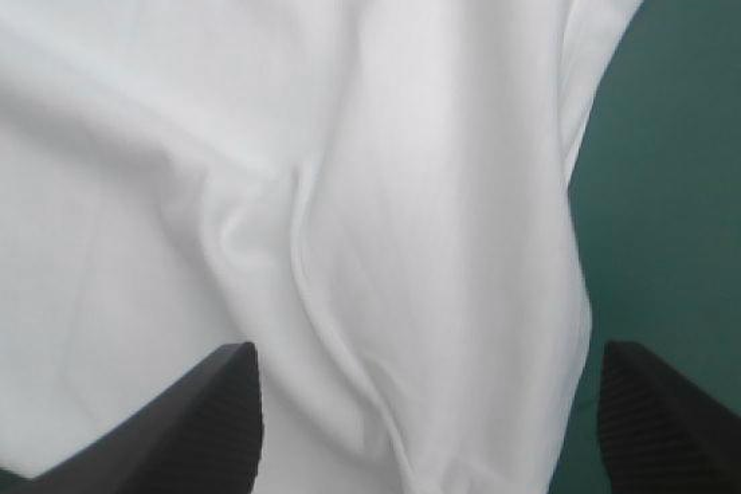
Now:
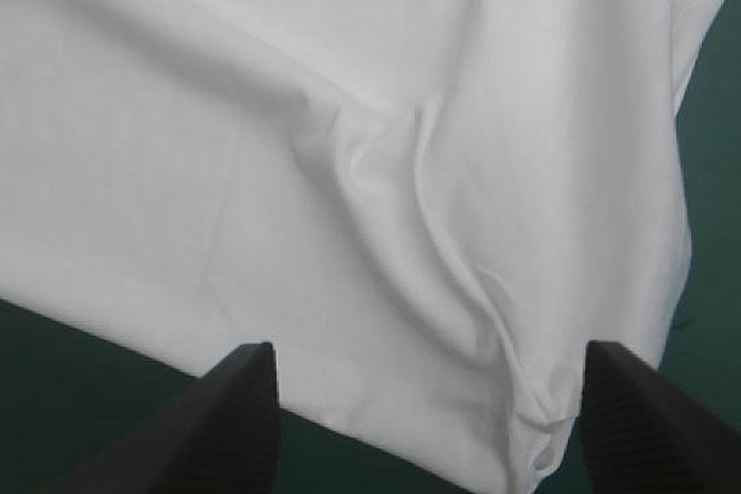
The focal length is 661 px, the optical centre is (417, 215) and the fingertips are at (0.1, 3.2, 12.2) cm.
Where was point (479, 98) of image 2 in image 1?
[359, 161]
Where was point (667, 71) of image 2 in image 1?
[556, 130]
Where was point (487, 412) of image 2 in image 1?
out of view
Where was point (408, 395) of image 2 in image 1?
out of view
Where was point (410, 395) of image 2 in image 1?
out of view
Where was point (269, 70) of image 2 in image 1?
[130, 129]
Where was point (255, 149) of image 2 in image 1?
[117, 217]
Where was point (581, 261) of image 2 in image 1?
[474, 343]
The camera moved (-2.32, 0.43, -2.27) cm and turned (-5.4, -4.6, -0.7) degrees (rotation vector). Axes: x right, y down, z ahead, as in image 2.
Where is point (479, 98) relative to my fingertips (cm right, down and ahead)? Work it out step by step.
Match in image 1: (359, 161)
Lens distortion: small
Corrected for the turn = (359, 161) rotated by (5.4, 4.6, 0.7) degrees = (413, 98)
Disparity in x = 413 - 479 = -66 px
Pixels from centre = 413 - 417 = -4 px
Depth = (focal length * move right - pixels from centre * move ahead) / disparity = (661 * (-2.32) - (-4) * (-2.27)) / (-66) = (-1533.52 - 9.08) / (-66) = -1542.6 / (-66) = 23.4 cm
Right of the camera = (x - centre x) * depth / focal length = (479 - 417) * 23.4 / 661 = 2.2 cm
Down from the camera = (y - centre y) * depth / focal length = (98 - 215) * 23.4 / 661 = -4.1 cm
From the fingertips = (right, down, depth) - fingertips = (2.2, -4.1, 23.4) - (0.1, 3.2, 12.2) = (2.1, -7.3, 11.2) cm
Would closing now pinch that exact spot? no
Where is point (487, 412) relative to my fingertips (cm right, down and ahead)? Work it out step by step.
Match in image 1: out of view, so can't triangulate
Depth by eye ~ 25.3 cm
Right of the camera = (x - centre x) * depth / focal length = (487 - 417) * 25.3 / 661 = 2.7 cm
Down from the camera = (y - centre y) * depth / focal length = (412 - 215) * 25.3 / 661 = 7.5 cm
From the fingertips = (right, down, depth) - fingertips = (2.7, 7.5, 25.3) - (0.1, 3.2, 12.2) = (2.6, 4.3, 13.1) cm
Would closing now pinch that exact spot? no
